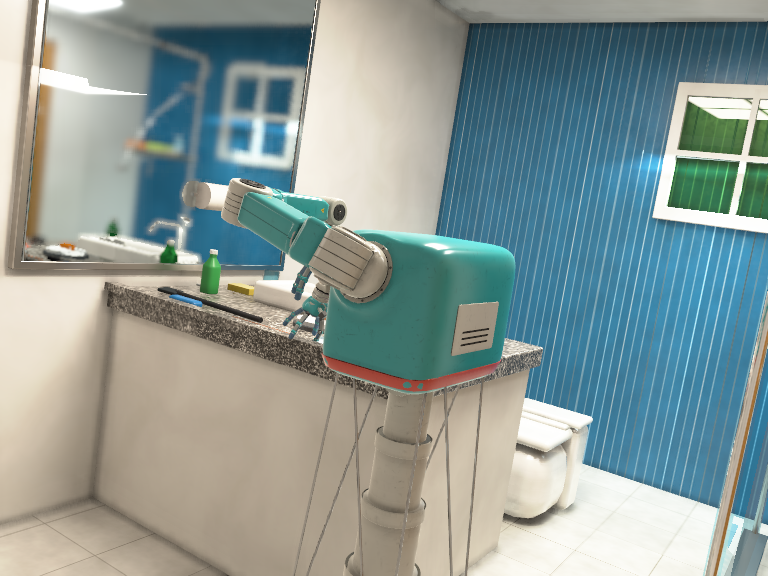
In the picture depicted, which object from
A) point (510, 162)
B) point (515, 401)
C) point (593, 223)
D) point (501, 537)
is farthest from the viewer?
point (510, 162)

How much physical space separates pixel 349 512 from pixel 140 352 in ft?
3.465

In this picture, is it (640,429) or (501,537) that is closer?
(501,537)

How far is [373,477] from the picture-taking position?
5.181 feet

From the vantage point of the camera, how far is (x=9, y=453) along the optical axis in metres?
2.536

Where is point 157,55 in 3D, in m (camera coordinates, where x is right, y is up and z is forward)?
(-0.849, 0.871, 2.692)

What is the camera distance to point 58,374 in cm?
263.7

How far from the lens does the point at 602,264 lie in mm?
4168

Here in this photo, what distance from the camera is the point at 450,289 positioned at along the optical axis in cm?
136.9

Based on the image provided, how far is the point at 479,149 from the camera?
458.3 cm

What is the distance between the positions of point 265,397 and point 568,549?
1576 mm

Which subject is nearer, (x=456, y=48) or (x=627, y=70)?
(x=627, y=70)

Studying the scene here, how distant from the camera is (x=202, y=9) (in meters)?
2.822

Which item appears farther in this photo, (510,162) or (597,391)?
(510,162)

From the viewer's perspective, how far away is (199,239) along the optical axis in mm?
3037

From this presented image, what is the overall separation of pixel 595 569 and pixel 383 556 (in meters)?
1.719

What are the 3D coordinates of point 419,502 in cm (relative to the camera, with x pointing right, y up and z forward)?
(7.9, -47.4, 158.8)

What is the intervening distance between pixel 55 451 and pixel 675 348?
3118 mm

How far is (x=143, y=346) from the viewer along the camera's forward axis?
2.684m

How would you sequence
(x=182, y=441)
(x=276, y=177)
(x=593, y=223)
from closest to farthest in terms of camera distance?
(x=182, y=441), (x=276, y=177), (x=593, y=223)

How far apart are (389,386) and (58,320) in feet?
5.592

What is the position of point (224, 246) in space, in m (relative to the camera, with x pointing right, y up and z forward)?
(-0.703, 0.183, 3.165)

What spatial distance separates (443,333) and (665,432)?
120.97 inches
